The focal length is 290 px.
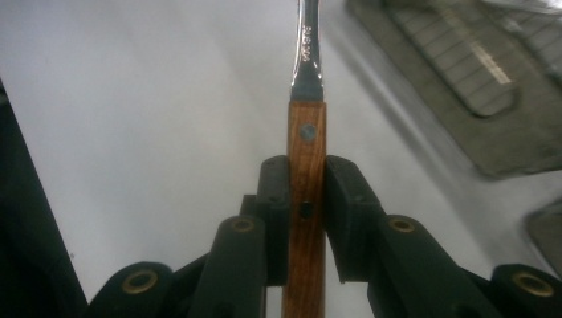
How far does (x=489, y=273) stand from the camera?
0.156 metres

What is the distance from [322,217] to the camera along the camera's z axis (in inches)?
3.35

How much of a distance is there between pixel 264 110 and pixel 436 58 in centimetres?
10.0

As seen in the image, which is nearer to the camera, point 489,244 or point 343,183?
point 343,183

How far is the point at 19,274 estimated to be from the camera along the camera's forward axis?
7.05 inches

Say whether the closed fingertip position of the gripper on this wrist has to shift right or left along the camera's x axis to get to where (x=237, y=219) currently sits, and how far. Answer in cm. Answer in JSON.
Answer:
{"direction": "left", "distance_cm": 1.9}

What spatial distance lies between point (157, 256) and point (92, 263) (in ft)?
0.138

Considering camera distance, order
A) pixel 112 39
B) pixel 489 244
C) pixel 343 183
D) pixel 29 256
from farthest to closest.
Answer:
1. pixel 112 39
2. pixel 29 256
3. pixel 489 244
4. pixel 343 183

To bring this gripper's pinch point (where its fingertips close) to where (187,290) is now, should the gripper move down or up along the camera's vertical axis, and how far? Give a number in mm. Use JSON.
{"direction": "down", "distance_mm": 22}

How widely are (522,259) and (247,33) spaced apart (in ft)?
0.700

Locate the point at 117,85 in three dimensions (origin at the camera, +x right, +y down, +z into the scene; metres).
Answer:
(-0.114, -0.051, 0.199)

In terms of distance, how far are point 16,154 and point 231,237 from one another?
0.218m

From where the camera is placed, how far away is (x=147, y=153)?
0.616 feet

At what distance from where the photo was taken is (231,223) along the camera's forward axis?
6.9 centimetres

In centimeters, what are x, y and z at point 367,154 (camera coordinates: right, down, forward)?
(5.3, -0.3, 17.5)

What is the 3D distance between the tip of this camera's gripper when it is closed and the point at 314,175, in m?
0.029

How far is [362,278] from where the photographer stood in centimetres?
7.2

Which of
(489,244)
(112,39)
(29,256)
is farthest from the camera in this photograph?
(112,39)

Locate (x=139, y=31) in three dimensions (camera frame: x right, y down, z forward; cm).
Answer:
(-10.1, -9.2, 20.6)

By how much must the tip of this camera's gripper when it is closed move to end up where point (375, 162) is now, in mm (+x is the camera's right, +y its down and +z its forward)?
(48, -5, 61)

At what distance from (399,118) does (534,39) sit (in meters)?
0.079

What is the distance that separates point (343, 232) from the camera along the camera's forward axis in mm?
71

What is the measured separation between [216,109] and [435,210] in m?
0.147

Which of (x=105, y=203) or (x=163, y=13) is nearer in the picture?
(x=105, y=203)

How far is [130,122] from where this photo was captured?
193 millimetres

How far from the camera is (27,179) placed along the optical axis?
191 millimetres
